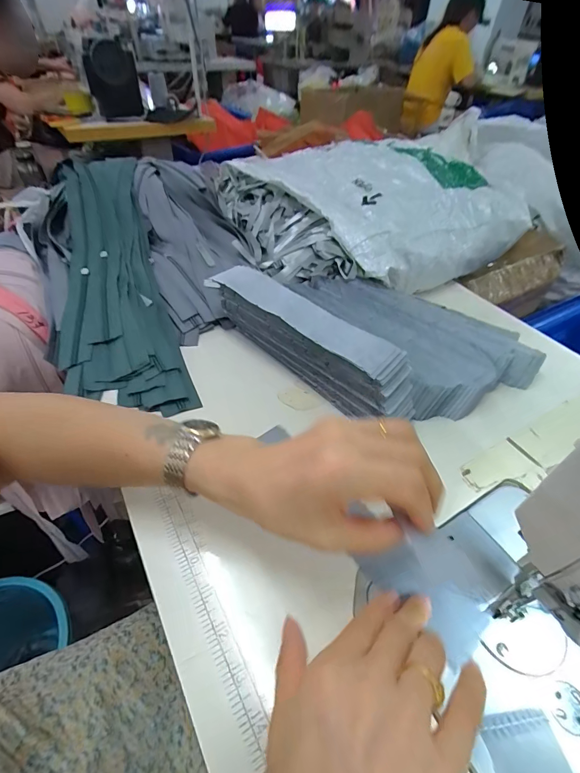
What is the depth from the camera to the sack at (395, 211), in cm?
61.5
